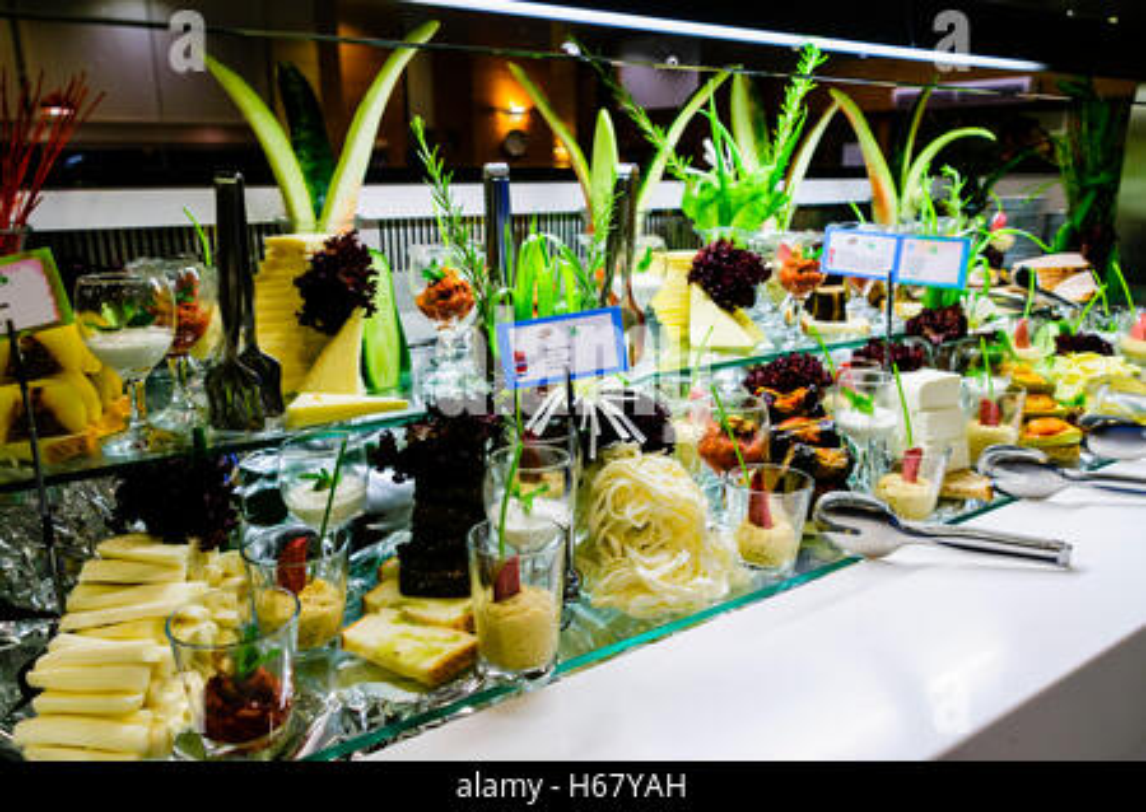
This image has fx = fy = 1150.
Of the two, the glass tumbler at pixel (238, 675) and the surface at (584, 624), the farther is the surface at (584, 624).
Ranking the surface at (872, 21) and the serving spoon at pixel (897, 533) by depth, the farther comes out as the surface at (872, 21).
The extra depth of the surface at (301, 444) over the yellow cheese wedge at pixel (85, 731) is 194 millimetres.
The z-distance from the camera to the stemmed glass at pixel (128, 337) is 847 millimetres.
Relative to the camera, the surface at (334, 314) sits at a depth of 964 millimetres.
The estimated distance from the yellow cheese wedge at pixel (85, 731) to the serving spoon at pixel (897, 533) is 658 millimetres.
